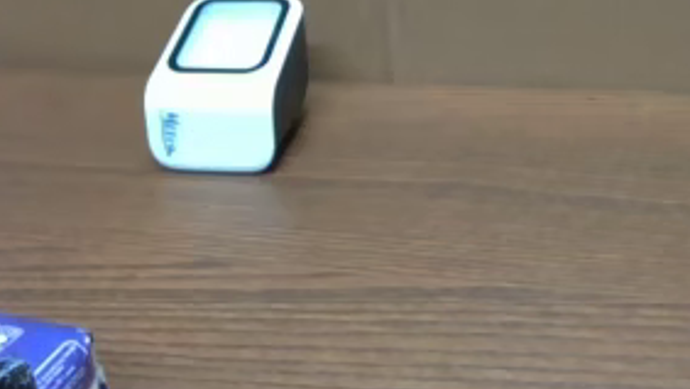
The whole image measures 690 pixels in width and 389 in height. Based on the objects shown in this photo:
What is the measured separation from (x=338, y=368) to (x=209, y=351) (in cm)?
6.5

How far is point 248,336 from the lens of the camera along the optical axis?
1.310ft

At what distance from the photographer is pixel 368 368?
372mm

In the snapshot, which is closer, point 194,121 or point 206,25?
point 194,121

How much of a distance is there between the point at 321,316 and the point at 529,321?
10.2cm

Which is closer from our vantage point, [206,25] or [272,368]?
[272,368]

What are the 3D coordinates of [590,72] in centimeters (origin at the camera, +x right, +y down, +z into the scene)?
(19.4, -9.6, 60.5)

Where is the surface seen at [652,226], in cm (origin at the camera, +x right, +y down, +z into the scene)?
(17.6, 1.8, 44.3)

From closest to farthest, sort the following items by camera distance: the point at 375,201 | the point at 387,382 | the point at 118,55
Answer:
the point at 387,382 < the point at 375,201 < the point at 118,55

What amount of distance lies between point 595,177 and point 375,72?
23.3 centimetres

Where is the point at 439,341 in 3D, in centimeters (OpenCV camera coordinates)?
(4.6, 6.9, 38.2)

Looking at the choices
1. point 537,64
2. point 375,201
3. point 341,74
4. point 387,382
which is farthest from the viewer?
point 341,74

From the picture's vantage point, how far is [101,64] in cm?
74.1

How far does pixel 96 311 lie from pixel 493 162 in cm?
25.8

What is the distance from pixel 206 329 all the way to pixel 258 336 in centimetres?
2.8

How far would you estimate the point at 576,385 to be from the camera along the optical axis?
1.141ft

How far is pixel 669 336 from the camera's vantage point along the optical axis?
36.6cm

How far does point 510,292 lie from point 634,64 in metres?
0.28

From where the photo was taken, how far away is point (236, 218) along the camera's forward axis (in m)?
0.49

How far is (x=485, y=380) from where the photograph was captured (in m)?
0.36

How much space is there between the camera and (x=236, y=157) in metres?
0.54

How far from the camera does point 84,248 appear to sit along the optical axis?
0.48 meters
